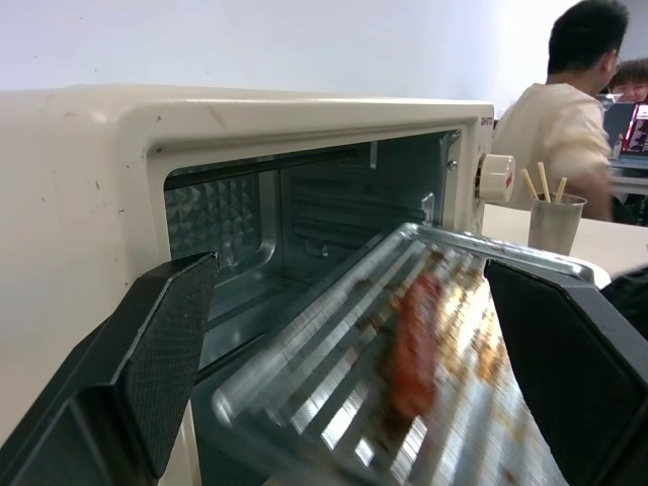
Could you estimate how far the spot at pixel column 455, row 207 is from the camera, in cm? Depth: 34.9 cm.
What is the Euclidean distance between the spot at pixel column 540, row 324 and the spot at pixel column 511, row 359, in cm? The distance is about 1.6 cm.
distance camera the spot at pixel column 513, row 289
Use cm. It's 8.7 cm away.
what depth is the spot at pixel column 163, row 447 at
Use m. The camera is 0.069 m from the spot at pixel column 163, row 447.
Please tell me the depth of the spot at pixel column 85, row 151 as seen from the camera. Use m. The spot at pixel column 85, row 151 sits about 0.097 m away.
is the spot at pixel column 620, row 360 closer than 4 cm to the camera No.
